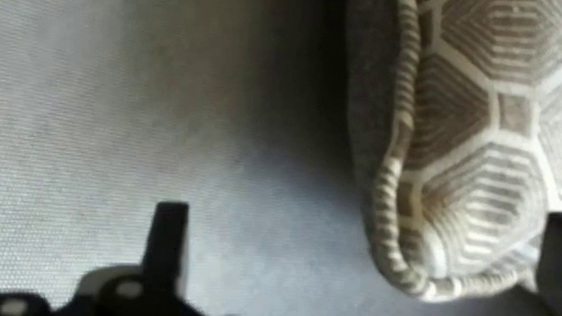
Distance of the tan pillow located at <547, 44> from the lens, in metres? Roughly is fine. 0.22 metres
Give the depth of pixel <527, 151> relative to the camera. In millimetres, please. 215 millimetres
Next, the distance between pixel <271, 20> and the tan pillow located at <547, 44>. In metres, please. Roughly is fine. 0.13 metres
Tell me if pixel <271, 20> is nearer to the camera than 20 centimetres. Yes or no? no
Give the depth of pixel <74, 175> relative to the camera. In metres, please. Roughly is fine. 0.22 metres
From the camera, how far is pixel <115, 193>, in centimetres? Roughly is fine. 23 centimetres
